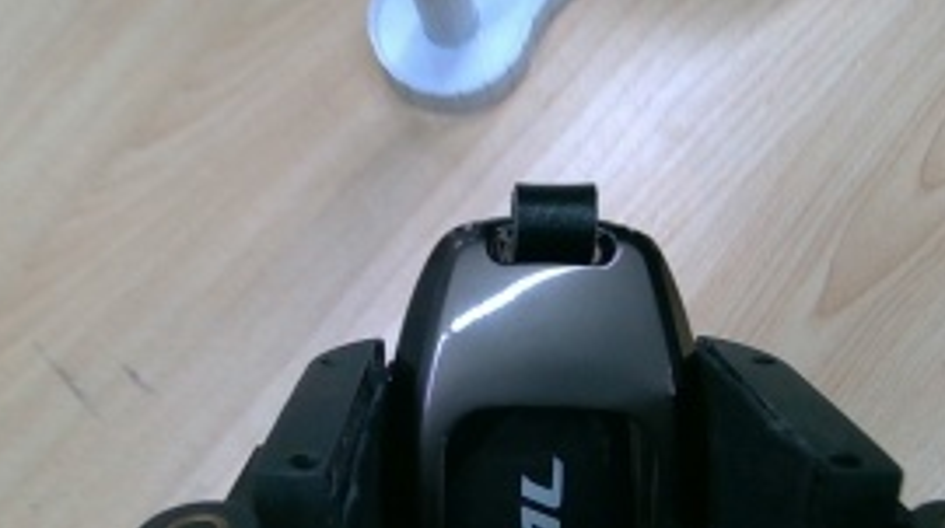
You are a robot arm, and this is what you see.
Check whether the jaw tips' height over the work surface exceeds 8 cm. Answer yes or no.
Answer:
yes
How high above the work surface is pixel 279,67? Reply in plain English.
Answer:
Relative to the work surface, the height of pixel 279,67 is 0.0 cm.
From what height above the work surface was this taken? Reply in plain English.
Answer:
The lens's height over the work surface is 26.9 cm.
